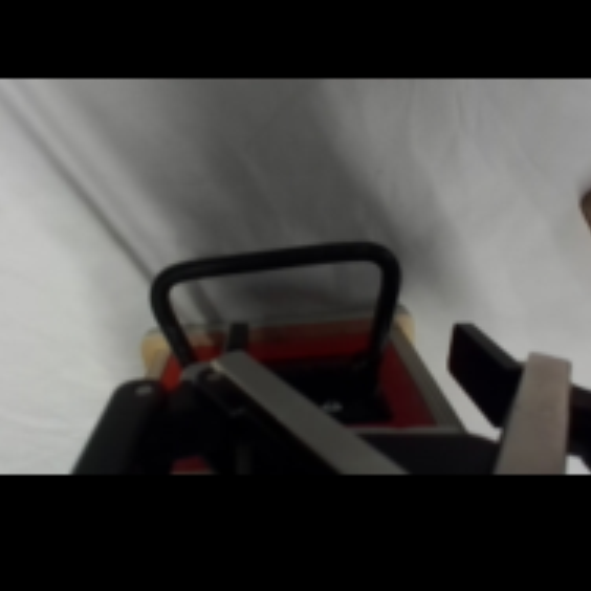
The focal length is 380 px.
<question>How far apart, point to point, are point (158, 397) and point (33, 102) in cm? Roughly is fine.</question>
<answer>16 centimeters.</answer>
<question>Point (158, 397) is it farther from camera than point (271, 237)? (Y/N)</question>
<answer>N.</answer>
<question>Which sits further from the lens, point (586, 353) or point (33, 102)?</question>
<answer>Point (586, 353).</answer>
